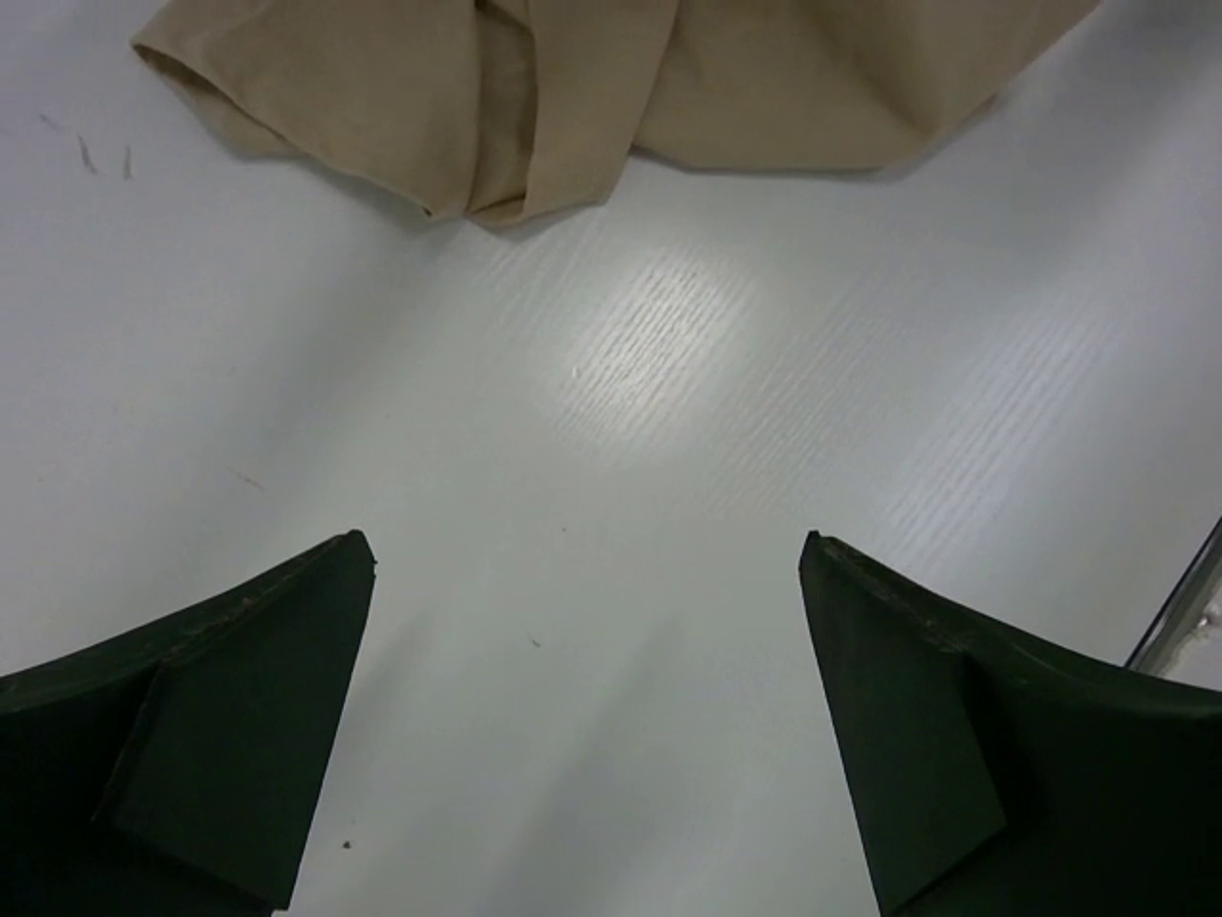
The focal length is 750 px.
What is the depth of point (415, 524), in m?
0.305
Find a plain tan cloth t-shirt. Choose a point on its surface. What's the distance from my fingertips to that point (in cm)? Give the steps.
Where the fingertips would meet: at (584, 552), depth ≈ 14.9 cm
Plain tan cloth t-shirt: at (493, 109), depth ≈ 30.0 cm
Ahead = object depth - fingertip depth = 30.0 - 14.9 = 15.1 cm
Right of the fingertips ≈ -4.3 cm
Down from the fingertips ≈ -15.9 cm
Distance = sqrt(ahead^2 + right^2 + down^2) = sqrt(15.1^2 + (-4.3)^2 + (-15.9)^2) = 22.3 cm
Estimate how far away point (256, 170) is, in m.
0.312
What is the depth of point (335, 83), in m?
0.291
